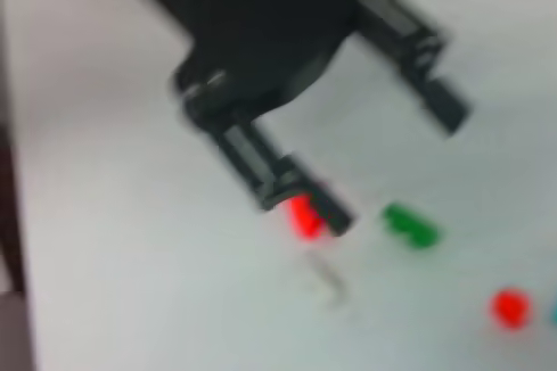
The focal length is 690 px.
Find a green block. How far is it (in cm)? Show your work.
Position in the image: (422, 233)
Edge pixels: (384, 209), (434, 243)
Apparent span = sqrt((434 - 384)^2 + (243 - 209)^2) = 60 px
Real span: about 3.6 cm
Depth = focal length * real span / apparent span = 690 * 3.6 / 60 = 41.4 cm
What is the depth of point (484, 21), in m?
0.466
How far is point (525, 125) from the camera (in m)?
0.425
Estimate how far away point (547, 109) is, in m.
0.429
